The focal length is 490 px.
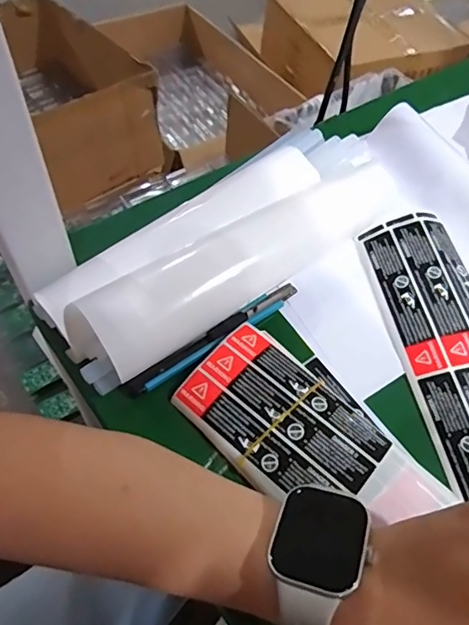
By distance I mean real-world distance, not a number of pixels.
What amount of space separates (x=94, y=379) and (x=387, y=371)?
0.639 ft

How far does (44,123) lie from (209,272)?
0.920m

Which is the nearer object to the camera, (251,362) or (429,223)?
(251,362)

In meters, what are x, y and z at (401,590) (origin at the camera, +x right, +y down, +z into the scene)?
(0.066, 0.110, 0.195)

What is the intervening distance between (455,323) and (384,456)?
115mm

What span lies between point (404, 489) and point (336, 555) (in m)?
0.084

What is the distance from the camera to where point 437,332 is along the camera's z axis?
0.341 meters

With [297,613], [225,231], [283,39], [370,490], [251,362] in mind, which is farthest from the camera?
[283,39]

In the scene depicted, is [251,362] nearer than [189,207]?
Yes

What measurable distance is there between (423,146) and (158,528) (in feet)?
1.266

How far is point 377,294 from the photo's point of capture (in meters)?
0.370

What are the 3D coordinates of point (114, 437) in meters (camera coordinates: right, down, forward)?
(-0.068, 0.071, 0.281)

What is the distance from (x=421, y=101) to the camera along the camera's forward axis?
52.4 centimetres

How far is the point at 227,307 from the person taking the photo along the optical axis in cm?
34.6

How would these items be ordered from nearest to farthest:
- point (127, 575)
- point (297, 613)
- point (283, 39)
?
point (297, 613) < point (127, 575) < point (283, 39)

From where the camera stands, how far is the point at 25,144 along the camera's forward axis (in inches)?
10.64

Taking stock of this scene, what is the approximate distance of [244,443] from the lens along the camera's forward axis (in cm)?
29.2

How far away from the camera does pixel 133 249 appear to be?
0.344 m

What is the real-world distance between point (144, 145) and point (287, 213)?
0.933 metres

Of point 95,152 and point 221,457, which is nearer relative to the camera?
point 221,457

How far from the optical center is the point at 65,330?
0.316 meters

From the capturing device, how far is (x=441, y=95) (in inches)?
21.10

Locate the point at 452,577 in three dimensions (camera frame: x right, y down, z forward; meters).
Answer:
(0.082, 0.100, 0.185)
